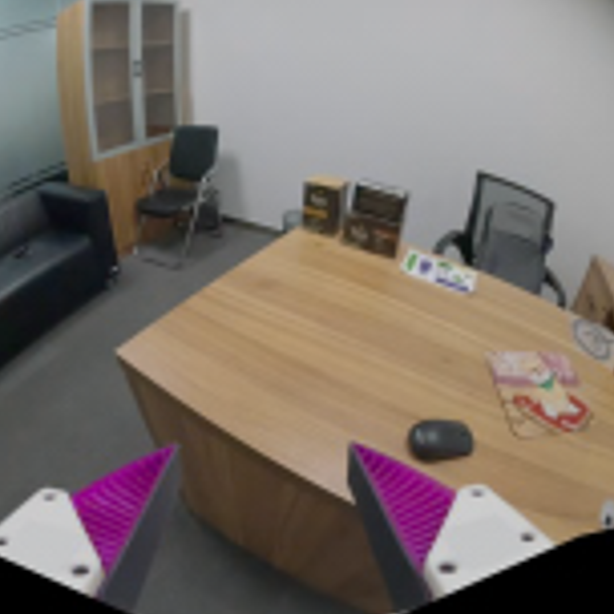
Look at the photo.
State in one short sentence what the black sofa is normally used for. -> It is normally used for sitting on.
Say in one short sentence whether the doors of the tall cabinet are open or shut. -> The cabinet doors are shut.
Seen from the camera, which is farther off, the mouse near <438, 438> or point <414, 333>? -> Point <414, 333>
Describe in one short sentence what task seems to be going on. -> An open two-jaw gripper seems to be approaching a desk, perhaps to pick up the computer mouse.
